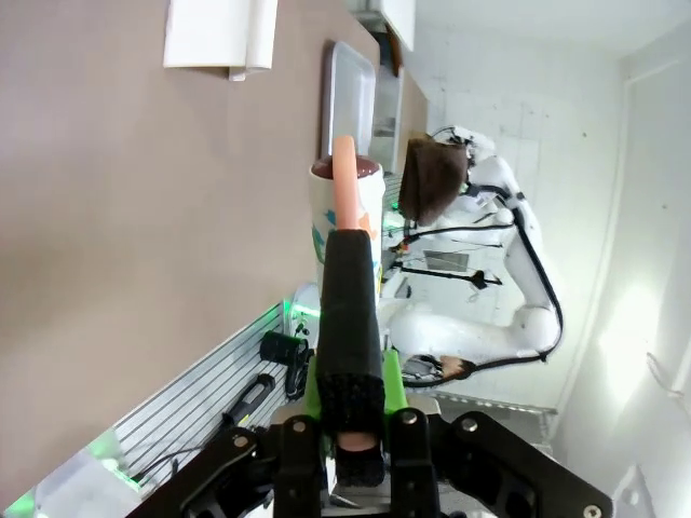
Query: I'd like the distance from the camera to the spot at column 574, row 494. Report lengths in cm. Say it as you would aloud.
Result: Seven centimetres
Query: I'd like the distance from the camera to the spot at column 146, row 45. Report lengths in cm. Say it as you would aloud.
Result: Twenty-nine centimetres
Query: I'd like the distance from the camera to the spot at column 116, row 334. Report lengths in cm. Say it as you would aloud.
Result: Thirty-three centimetres
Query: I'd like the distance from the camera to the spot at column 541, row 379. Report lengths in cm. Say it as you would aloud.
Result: Three hundred ninety-two centimetres
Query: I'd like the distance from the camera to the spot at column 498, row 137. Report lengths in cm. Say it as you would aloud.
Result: Three hundred forty-eight centimetres
